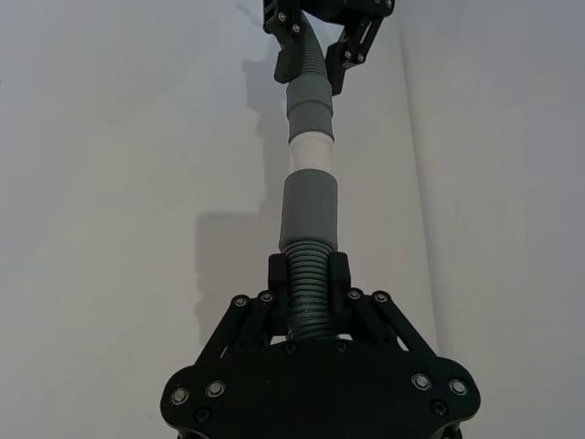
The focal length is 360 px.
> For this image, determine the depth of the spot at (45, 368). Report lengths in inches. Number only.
7.7
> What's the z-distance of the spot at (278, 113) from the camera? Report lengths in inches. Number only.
13.6
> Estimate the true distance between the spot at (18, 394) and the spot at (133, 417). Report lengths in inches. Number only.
2.4
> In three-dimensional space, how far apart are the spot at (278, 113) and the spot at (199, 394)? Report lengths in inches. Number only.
11.3
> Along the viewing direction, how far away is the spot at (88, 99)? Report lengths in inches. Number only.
10.0
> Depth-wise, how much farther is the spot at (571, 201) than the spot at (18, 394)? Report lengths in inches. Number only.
5.2
